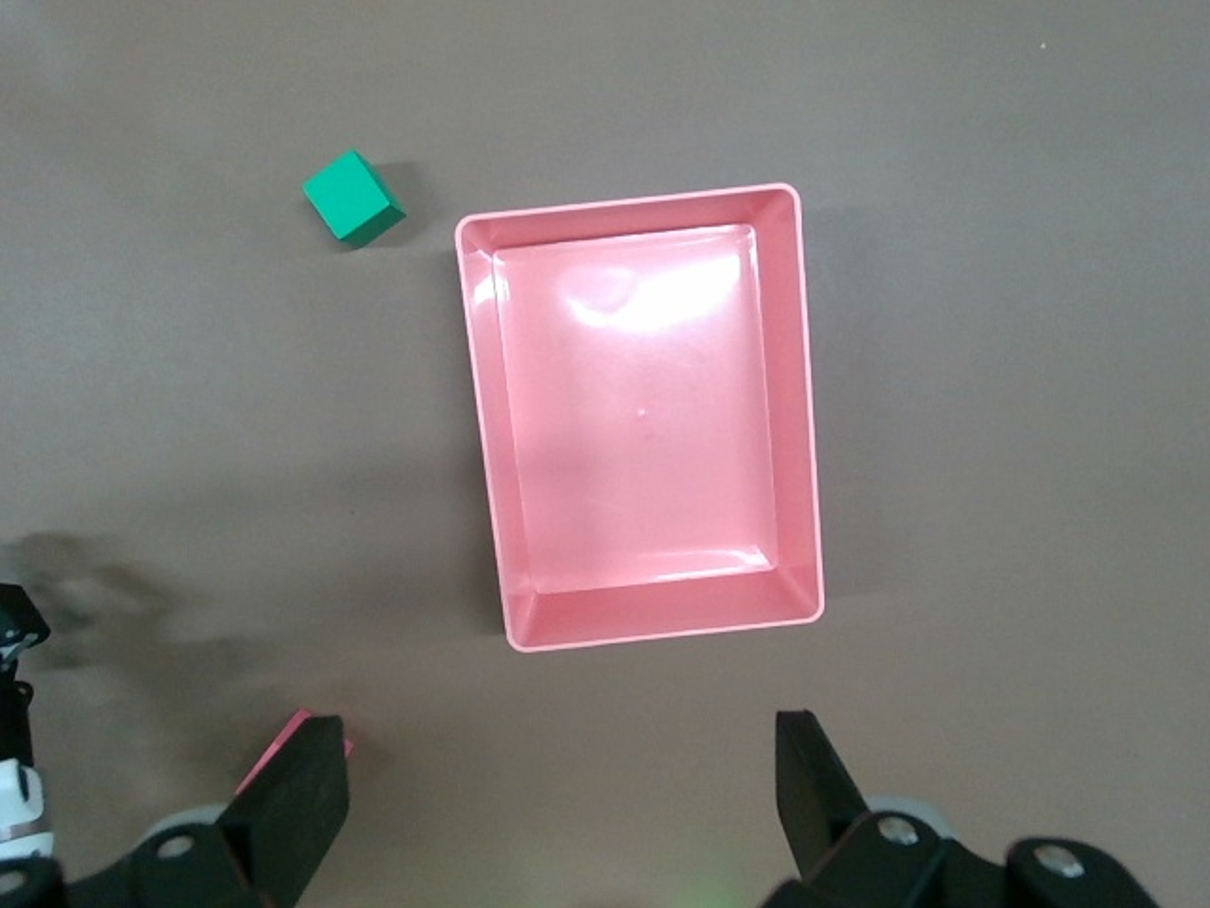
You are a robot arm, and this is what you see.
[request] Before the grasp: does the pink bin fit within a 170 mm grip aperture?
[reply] No.
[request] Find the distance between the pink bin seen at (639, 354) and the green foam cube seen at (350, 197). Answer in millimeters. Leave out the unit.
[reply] 255
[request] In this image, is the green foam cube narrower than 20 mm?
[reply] No.
